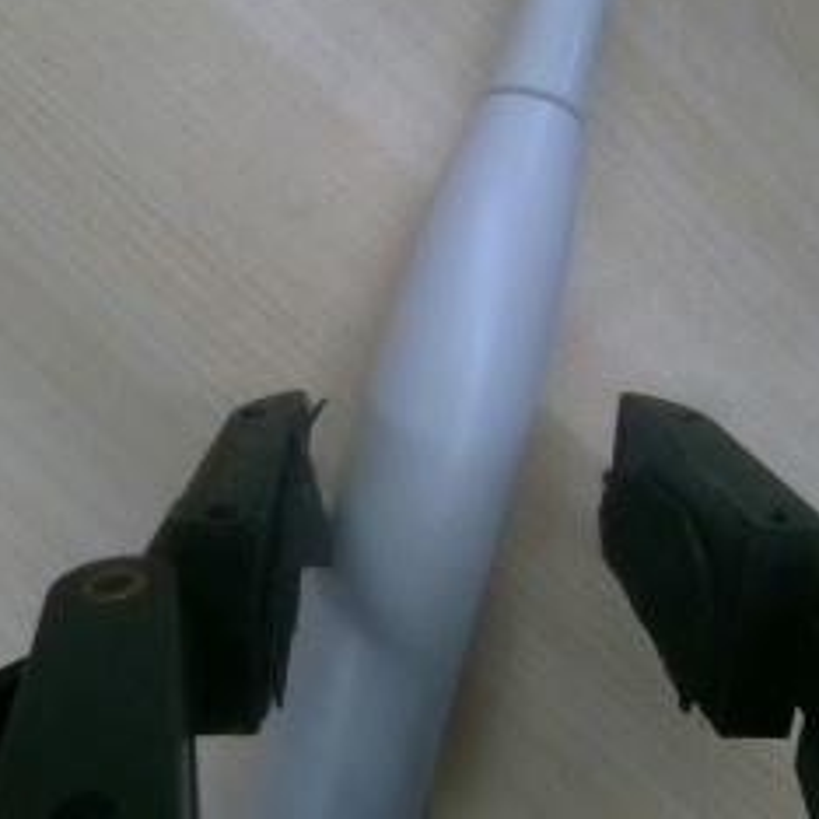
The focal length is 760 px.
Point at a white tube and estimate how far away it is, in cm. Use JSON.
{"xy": [390, 610], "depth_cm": 10.0}
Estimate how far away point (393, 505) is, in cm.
11.0
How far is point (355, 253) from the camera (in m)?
0.128
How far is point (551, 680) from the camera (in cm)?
12.8
